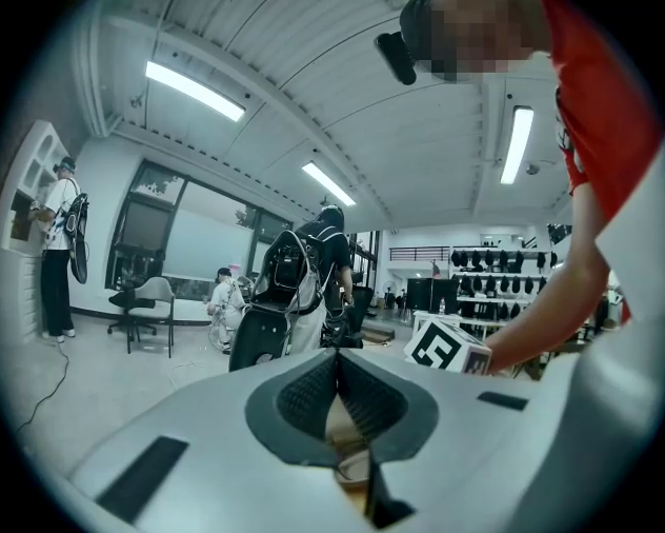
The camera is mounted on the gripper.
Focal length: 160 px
- What's the depth to the spot at pixel column 207, row 164?
- roughly 7.0 ft
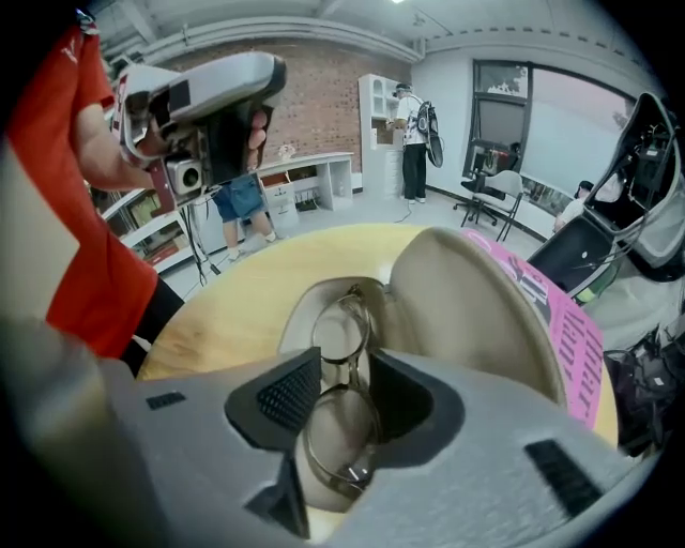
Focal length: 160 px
- What's the depth to the spot at pixel column 285, row 173?
- roughly 5.9 ft
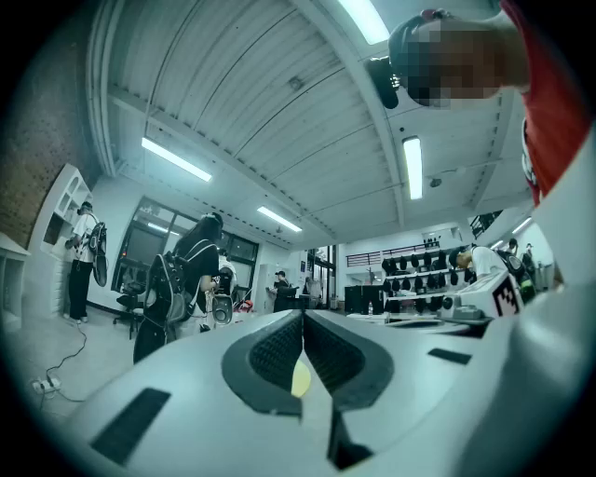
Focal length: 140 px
- What's the depth to the spot at pixel column 293, row 184?
- roughly 8.1 ft
